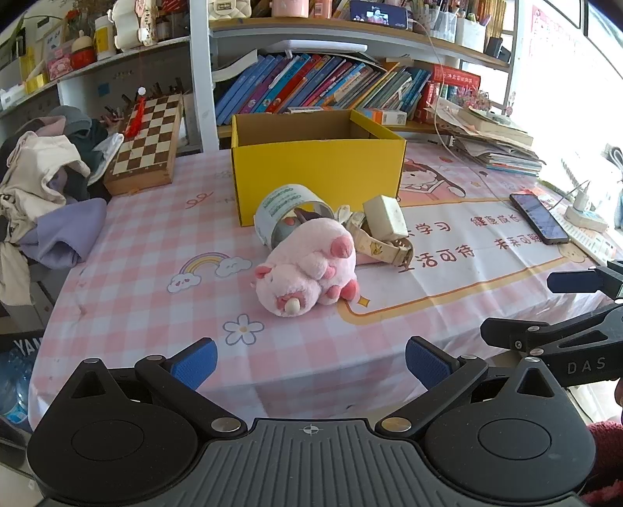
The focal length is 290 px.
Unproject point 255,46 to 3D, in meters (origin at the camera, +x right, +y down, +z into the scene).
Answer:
(-0.175, -0.683, 0.688)

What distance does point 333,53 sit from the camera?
2.018ft

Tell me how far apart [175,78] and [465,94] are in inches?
35.58

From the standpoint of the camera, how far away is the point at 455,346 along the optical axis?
0.927ft

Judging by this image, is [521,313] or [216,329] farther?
[521,313]

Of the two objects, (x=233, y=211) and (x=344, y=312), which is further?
(x=233, y=211)

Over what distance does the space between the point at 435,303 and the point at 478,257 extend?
0.128 meters

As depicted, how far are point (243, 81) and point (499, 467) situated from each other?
811 millimetres

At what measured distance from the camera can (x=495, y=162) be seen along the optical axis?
0.631 metres

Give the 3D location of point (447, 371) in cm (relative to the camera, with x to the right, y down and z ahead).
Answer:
(5.0, 3.8, 9.5)

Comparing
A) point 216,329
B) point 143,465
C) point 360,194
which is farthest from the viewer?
point 360,194

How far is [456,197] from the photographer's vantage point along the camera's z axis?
1.635ft

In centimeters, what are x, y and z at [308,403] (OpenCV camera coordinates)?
(-0.4, 13.4, 26.9)

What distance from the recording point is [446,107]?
739 mm

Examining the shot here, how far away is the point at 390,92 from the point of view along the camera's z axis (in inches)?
28.30

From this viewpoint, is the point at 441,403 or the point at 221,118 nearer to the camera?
the point at 441,403

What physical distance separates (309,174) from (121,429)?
360 mm

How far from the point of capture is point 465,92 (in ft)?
2.406

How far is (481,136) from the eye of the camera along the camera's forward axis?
1.918 ft

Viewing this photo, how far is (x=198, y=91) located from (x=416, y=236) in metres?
0.560

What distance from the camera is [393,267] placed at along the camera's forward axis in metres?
0.344

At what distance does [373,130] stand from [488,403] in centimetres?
47.3

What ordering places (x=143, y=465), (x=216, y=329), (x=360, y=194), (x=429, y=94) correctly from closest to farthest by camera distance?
(x=143, y=465) < (x=216, y=329) < (x=360, y=194) < (x=429, y=94)
